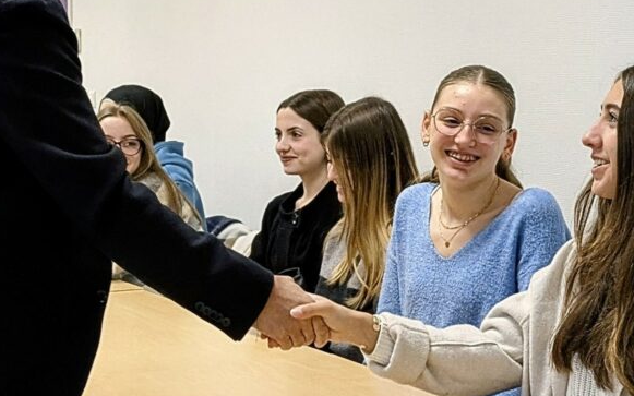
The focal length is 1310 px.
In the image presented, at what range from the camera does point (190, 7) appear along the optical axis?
6.28 m

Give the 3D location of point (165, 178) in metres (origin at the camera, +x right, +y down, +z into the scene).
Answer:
(-0.52, -0.07, 4.53)

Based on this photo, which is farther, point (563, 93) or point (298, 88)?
point (298, 88)

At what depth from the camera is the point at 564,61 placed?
144 inches

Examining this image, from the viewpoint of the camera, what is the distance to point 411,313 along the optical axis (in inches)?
115

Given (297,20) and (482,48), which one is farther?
(297,20)

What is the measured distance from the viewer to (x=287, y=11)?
5.32 m

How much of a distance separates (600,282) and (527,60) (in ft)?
5.56

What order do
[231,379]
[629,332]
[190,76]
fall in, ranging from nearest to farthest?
[629,332] → [231,379] → [190,76]

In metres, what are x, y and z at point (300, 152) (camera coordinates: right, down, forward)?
(-0.05, -0.15, 4.14)

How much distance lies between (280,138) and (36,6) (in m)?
2.42

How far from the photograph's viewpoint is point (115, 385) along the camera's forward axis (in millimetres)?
2437

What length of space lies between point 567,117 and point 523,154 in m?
0.24

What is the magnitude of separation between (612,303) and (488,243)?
0.65 meters

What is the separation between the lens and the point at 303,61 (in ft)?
17.0

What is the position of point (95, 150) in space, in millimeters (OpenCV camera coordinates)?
(-322, -70, 1904)

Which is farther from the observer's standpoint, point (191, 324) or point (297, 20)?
point (297, 20)

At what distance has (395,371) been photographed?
2324mm

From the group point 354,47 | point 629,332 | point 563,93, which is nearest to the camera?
point 629,332

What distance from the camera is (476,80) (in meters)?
2.96

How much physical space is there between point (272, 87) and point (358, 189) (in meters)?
2.07

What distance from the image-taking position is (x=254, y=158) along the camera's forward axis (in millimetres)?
5697

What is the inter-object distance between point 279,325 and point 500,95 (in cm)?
104
